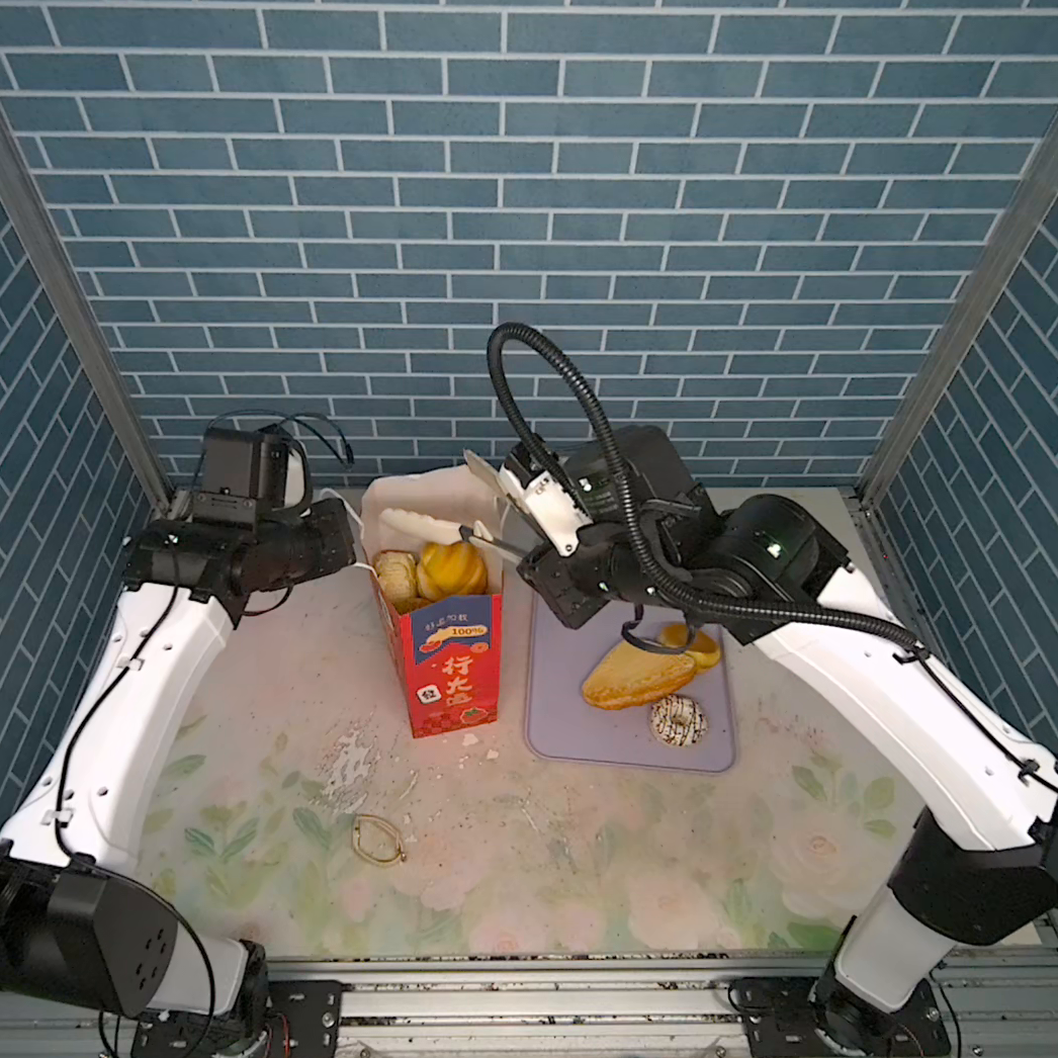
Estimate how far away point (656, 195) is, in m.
0.912
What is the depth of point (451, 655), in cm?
84.9
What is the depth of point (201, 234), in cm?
94.8
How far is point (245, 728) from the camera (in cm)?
97.3
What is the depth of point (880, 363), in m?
1.087
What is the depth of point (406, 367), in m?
1.102
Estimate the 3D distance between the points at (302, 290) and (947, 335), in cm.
89.9
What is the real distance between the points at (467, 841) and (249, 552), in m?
0.500
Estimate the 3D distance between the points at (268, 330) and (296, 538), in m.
0.536
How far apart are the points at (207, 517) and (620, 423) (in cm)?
76.1
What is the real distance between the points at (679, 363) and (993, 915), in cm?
82.3
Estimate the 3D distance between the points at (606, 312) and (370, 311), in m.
0.326
